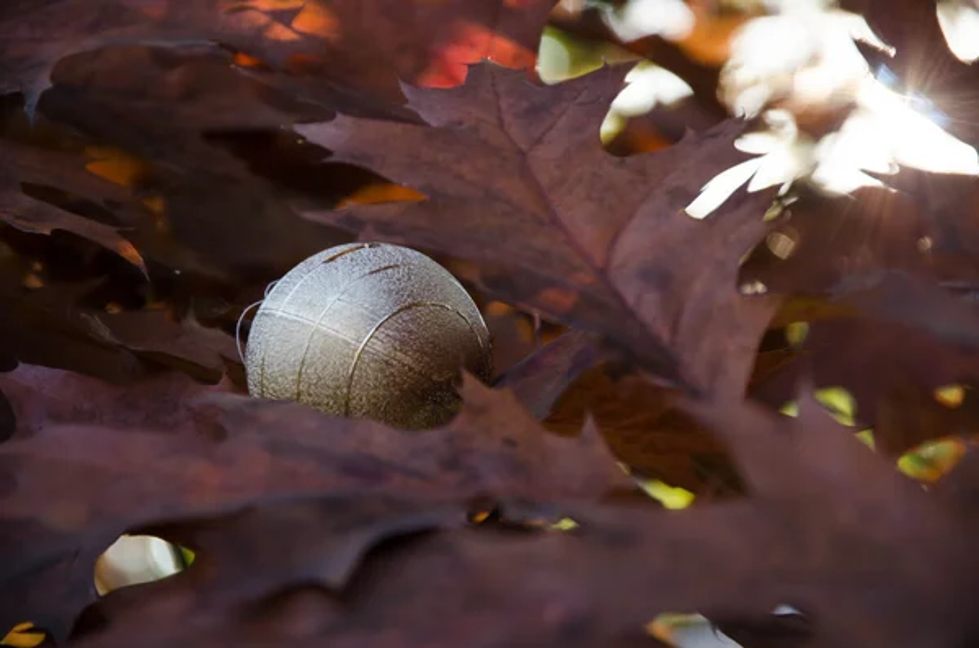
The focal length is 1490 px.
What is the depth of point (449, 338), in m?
0.388
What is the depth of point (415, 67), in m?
0.487
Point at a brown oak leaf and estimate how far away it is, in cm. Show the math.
Position in the image: (570, 214)
Opposite edges: (299, 126), (769, 312)
Span in the image = √((769 − 299)² + (312 − 126)²) = 505 px
Physical span ≈ 11.5 cm
Distance = focal length × physical span ÷ span in the image = 1490 × 11.5 ÷ 505 = 33.9 cm
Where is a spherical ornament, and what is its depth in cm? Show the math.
Position in the image: (369, 335)
Opposite edges: (252, 335), (487, 338)
Span in the image = √((487 − 252)² + (338 − 335)²) = 235 px
Physical span ≈ 6.1 cm
Distance = focal length × physical span ÷ span in the image = 1490 × 6.1 ÷ 235 = 38.7 cm
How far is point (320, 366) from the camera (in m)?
0.388
